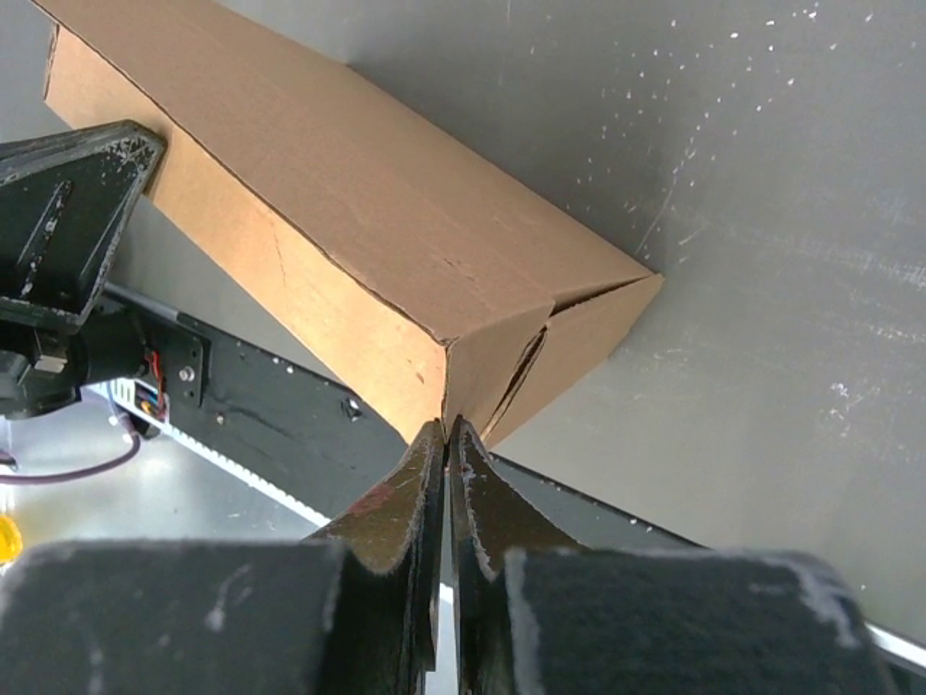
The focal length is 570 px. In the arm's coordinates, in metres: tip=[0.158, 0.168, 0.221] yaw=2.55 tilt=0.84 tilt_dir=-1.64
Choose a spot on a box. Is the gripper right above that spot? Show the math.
Box: pixel (444, 290)
Spot straight below the gripper: (533, 384)
Offset right in the picture ≈ -0.013 m
Offset up in the picture ≈ 0.035 m
Picture right, in the arm's axes = (cos(yaw), sin(yaw)) = (cos(2.55), sin(2.55)) = (-0.830, 0.558)
Picture up, in the arm's axes = (-sin(yaw), cos(yaw)) = (-0.558, -0.830)
Move = offset right × picture right + offset up × picture up = -0.013 × (-0.830, 0.558) + 0.035 × (-0.558, -0.830) = (-0.009, -0.036) m
Target = tip + move = (0.158, 0.168) + (-0.009, -0.036) = (0.149, 0.132) m
Length of the move = √((-0.009)² + (-0.036)²) = 0.037 m
Lined up (within 0.02 m)? 0.037 ≥ 0.02, so no
